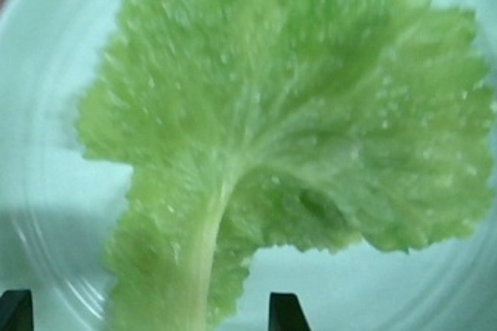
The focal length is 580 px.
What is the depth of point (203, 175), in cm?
18.1
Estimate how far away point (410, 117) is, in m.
0.175
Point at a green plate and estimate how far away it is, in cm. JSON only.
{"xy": [33, 144], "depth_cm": 19.0}
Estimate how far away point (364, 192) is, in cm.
17.5
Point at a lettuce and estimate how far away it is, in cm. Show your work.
Pixel: (299, 132)
Opposite edges: (106, 256), (445, 8)
Span in pixels = √((445 - 106)² + (256 - 8)²) = 420 px
Actual span ≈ 13.7 cm
Distance from the camera = focal length · actual span / span in pixels = 580 · 13.7 / 420 = 18.9 cm
